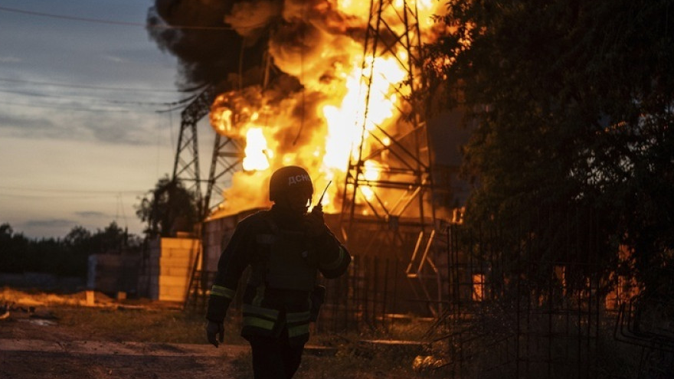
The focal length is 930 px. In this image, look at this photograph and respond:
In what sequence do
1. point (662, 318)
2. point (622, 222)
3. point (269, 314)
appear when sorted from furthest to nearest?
1. point (622, 222)
2. point (662, 318)
3. point (269, 314)

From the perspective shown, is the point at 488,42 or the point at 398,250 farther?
the point at 398,250

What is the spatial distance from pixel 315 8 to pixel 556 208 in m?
17.4

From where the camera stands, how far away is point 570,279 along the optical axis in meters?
9.80

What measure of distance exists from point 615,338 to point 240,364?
513cm

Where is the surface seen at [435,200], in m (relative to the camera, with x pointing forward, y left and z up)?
(34.24, -3.56, -0.42)

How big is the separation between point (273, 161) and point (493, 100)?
1925 centimetres

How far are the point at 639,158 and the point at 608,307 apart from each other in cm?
279

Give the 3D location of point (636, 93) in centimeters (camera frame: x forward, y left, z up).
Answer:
(1226, -381, 123)

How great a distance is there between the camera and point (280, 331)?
20.2 feet

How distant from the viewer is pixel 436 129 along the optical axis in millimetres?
35265

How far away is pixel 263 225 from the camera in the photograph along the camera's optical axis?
628 centimetres

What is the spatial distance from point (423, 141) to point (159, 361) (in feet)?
74.4

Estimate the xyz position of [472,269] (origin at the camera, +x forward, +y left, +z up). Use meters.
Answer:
(10.86, -1.55, -0.93)

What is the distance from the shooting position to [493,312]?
10117 mm

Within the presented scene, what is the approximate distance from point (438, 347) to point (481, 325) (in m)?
1.50

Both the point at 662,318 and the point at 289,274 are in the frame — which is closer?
the point at 289,274

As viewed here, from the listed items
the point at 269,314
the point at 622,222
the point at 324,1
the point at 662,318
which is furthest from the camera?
the point at 324,1

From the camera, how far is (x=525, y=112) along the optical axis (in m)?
13.6

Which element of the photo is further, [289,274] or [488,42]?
[488,42]

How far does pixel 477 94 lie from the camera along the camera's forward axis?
13.9m

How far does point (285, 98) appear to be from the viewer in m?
32.2

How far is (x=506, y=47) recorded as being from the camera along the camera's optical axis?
13432 mm
